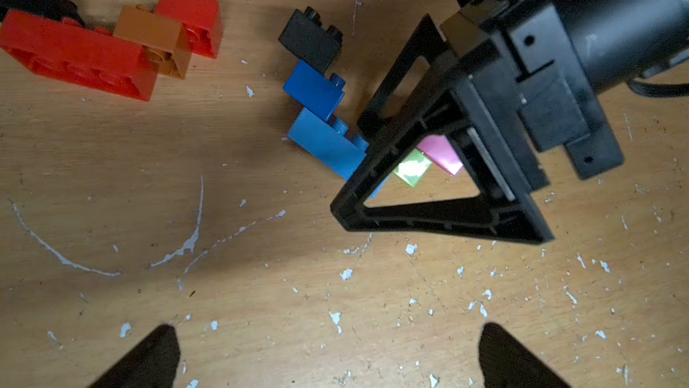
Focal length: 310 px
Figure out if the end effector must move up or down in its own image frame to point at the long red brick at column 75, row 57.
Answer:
Up
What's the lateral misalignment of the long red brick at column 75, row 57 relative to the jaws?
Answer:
Left: 5.1 inches
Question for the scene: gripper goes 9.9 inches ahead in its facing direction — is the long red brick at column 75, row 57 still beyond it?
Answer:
No
